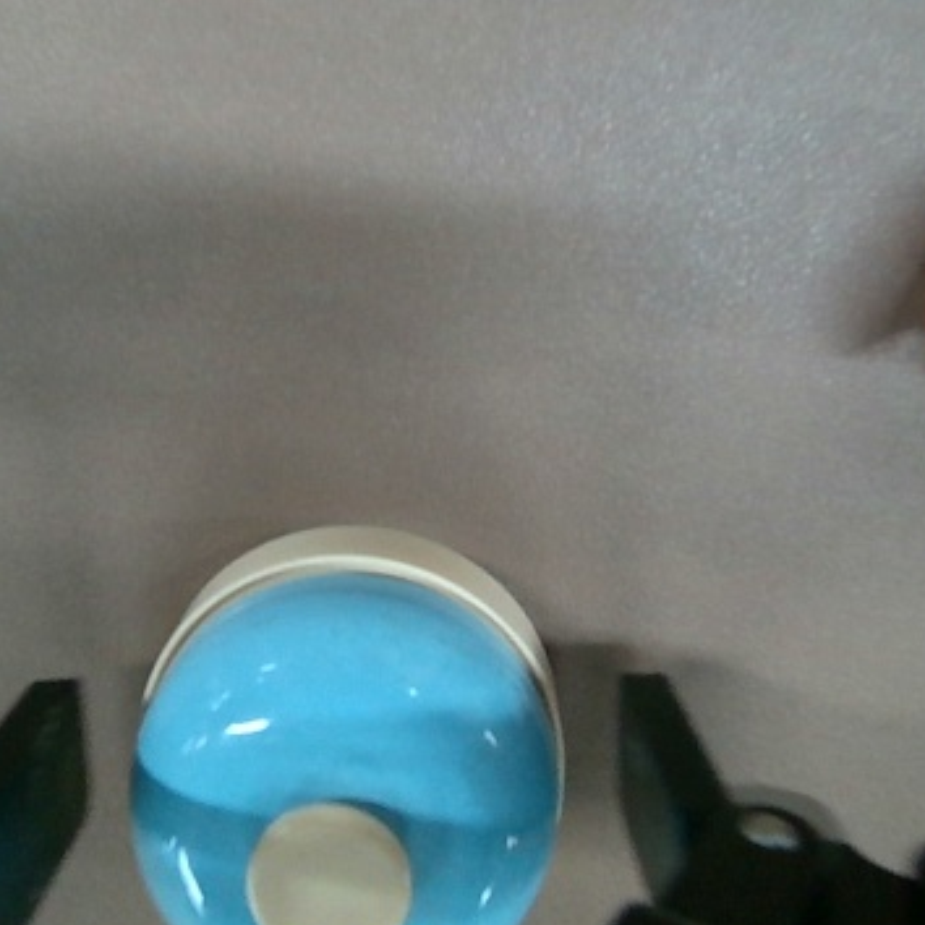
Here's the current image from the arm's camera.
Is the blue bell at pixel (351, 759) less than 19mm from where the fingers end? No.
